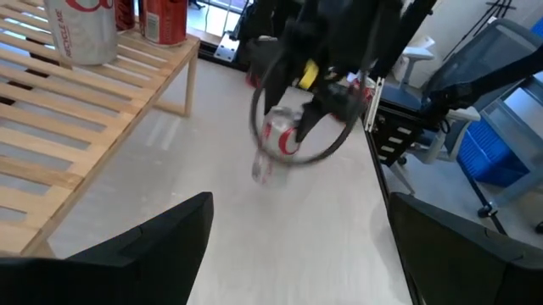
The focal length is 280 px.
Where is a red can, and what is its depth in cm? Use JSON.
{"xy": [163, 13], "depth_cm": 38.2}
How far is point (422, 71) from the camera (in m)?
3.363
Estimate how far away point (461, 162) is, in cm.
244.4
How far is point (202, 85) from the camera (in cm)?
66.3
